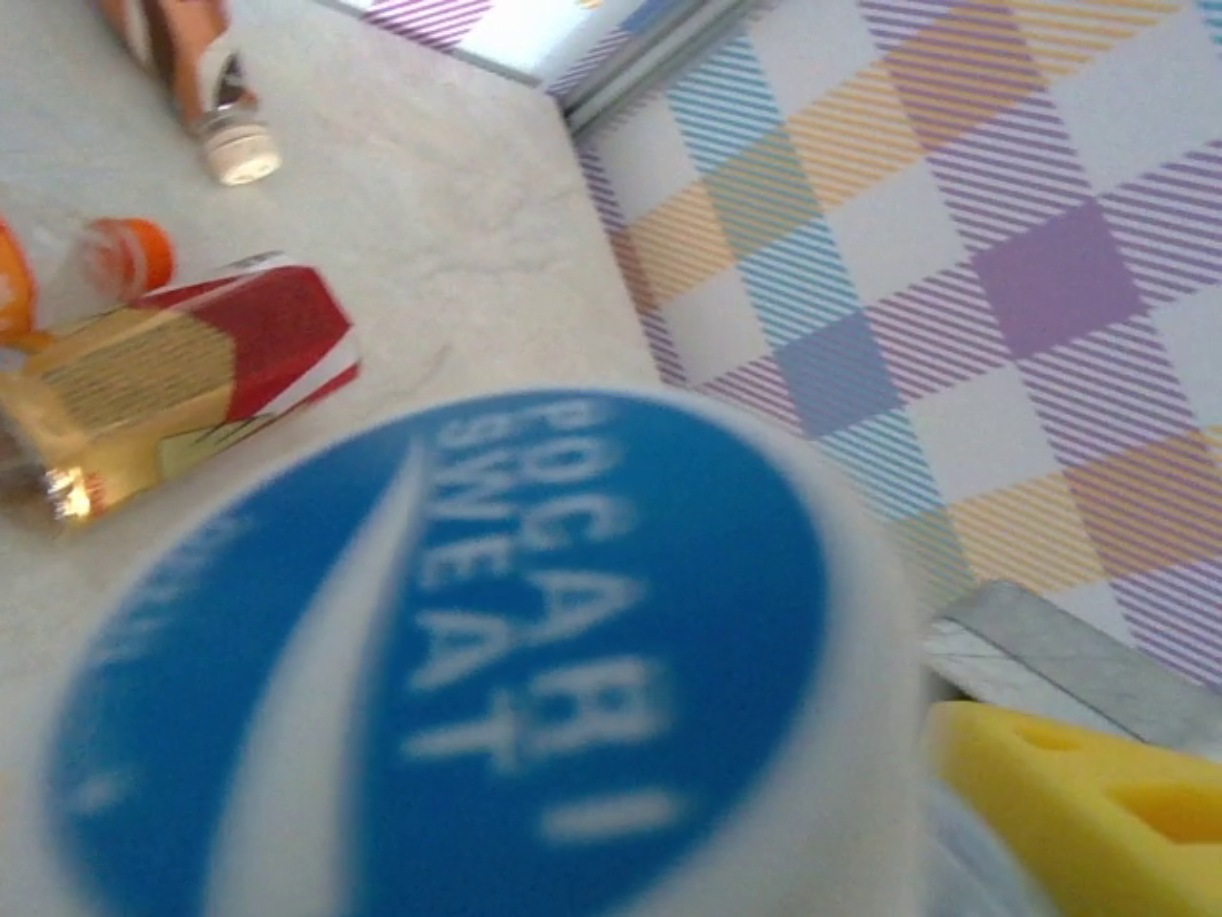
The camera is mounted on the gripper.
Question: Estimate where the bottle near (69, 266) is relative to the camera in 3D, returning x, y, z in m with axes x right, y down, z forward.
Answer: (-0.191, -0.070, 0.267)

